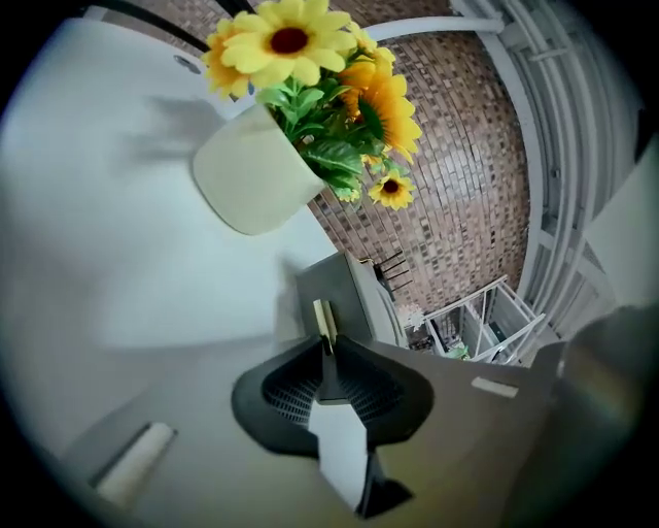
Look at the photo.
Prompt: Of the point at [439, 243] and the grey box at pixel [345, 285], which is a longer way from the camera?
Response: the point at [439, 243]

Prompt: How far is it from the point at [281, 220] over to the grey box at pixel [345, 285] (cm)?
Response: approx. 7.8 cm

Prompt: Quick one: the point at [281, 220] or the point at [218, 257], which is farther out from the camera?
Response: the point at [281, 220]

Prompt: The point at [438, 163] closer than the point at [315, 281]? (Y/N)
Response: N

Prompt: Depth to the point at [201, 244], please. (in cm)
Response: approx. 8.4 cm

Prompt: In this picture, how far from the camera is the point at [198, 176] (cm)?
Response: approx. 8.6 cm

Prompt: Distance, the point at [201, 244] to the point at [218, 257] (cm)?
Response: approx. 1.4 cm

